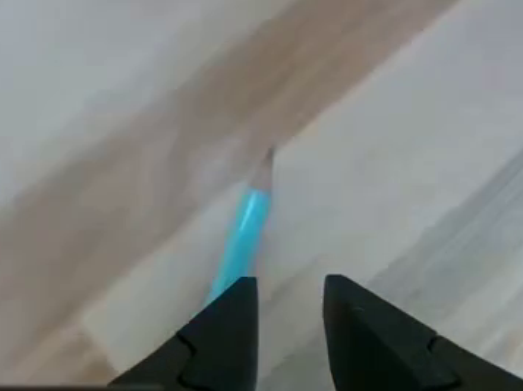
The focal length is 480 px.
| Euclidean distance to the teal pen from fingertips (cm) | 3 |
